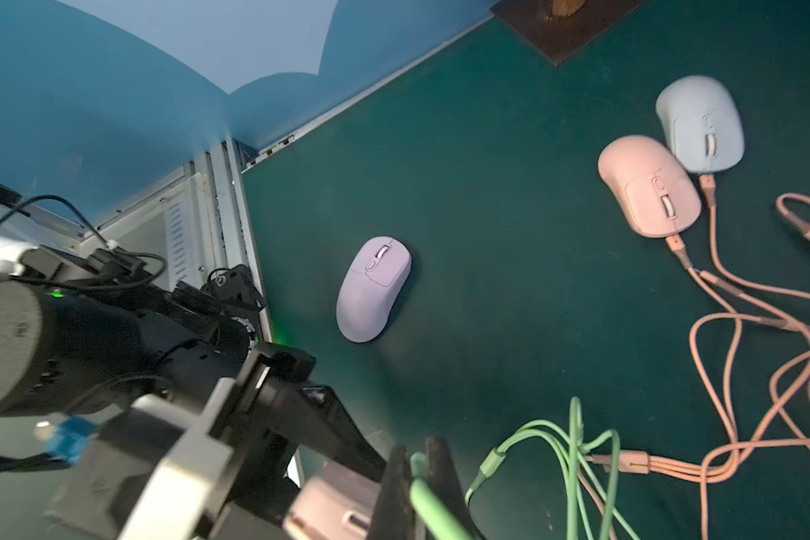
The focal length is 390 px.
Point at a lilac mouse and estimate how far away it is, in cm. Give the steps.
Location: (372, 290)
Edge pixels: (347, 339), (394, 239)
Size in pixels = √((394 − 347)² + (339 − 239)²) = 110 px
True size ≈ 11.4 cm
Distance from the camera = focal length × true size ÷ size in pixels = 390 × 11.4 ÷ 110 = 40.4 cm
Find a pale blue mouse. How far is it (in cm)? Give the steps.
Location: (700, 124)
Edge pixels: (685, 77), (717, 172)
Size in pixels = √((717 − 685)² + (172 − 77)²) = 100 px
True size ≈ 10.0 cm
Distance from the camera = focal length × true size ÷ size in pixels = 390 × 10.0 ÷ 100 = 39.0 cm
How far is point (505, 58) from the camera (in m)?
0.523
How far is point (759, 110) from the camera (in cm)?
39.8
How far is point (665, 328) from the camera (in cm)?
34.8
